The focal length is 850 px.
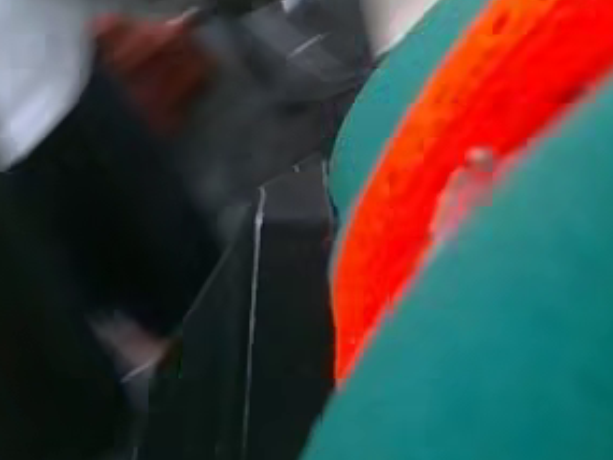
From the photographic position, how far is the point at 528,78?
0.209ft

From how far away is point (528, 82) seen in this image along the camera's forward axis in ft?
0.209

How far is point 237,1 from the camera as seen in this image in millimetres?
400

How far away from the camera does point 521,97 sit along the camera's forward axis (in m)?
0.064

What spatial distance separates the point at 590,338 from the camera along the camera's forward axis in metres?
0.052

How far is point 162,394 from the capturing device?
0.236 ft

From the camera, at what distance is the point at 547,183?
0.191 feet

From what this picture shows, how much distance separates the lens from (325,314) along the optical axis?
7.0 cm

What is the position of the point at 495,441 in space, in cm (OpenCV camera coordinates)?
(1.2, 1.3, 5.4)

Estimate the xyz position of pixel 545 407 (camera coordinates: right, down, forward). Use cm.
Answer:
(1.4, 1.1, 5.3)

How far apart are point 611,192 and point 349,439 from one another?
0.024m

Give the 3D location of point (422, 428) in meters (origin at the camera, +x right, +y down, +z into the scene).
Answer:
(0.008, 0.013, 0.057)

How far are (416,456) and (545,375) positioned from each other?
10mm

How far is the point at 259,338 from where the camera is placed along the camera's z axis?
0.069 m
